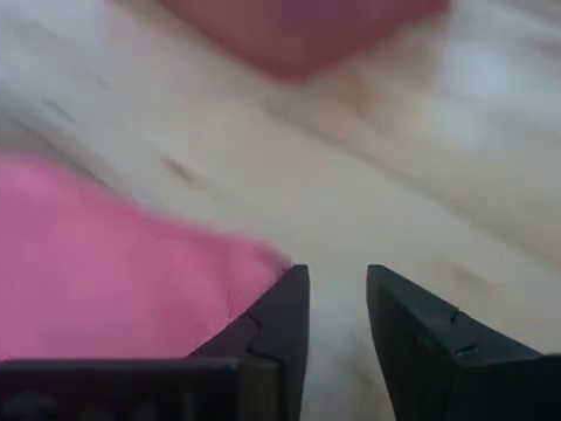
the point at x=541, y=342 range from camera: 4.5 in
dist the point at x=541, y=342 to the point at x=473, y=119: 4.3 in
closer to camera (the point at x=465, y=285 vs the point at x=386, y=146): the point at x=465, y=285
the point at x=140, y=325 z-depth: 4.1 in
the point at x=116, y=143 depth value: 6.6 in
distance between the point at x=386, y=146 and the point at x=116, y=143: 4.6 in
